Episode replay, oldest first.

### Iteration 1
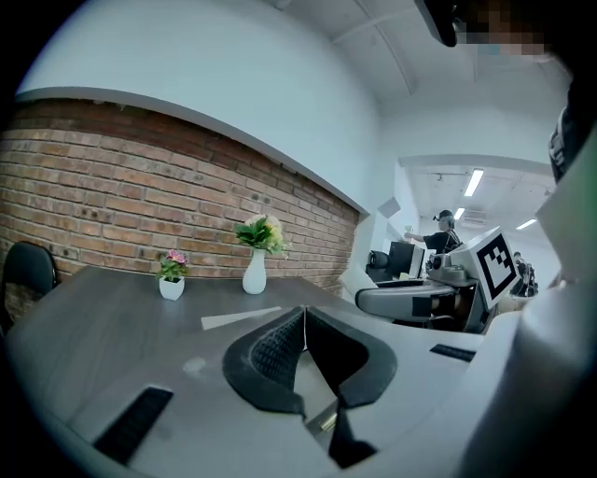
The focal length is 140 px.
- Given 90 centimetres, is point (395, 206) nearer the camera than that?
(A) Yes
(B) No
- B
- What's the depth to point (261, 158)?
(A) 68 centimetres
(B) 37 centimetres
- A
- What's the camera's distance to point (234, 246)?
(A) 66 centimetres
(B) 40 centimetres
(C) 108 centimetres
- A
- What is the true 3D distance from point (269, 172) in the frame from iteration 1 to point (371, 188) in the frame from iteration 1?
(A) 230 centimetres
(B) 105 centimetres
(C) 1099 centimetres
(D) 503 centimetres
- B

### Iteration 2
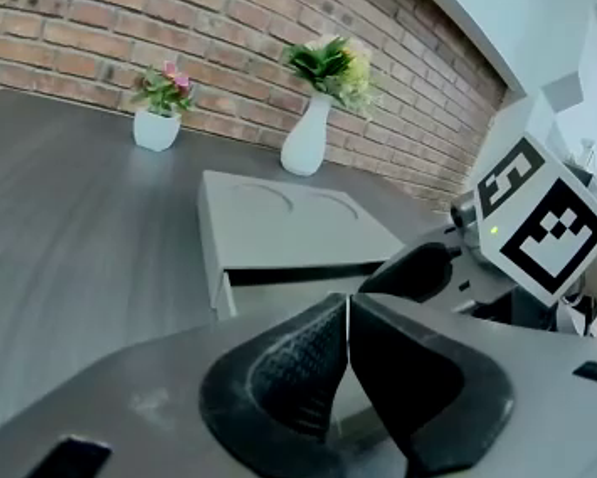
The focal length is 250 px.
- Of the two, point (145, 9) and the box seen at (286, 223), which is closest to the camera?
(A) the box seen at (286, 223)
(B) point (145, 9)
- A
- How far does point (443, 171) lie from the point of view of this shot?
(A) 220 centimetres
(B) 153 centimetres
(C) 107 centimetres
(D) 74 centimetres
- C
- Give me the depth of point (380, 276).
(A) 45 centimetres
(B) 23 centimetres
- B
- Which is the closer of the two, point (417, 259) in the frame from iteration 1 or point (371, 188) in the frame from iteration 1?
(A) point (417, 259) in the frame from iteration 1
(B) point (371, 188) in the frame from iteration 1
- B
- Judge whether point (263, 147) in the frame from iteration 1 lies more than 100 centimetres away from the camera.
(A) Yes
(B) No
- B
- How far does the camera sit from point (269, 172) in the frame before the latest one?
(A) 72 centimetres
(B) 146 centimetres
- A
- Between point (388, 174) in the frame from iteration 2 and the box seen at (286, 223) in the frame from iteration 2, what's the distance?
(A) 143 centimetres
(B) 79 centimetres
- B
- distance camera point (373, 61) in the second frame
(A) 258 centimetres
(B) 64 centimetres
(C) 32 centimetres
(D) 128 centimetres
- B
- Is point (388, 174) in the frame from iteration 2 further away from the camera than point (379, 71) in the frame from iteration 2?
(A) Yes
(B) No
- A
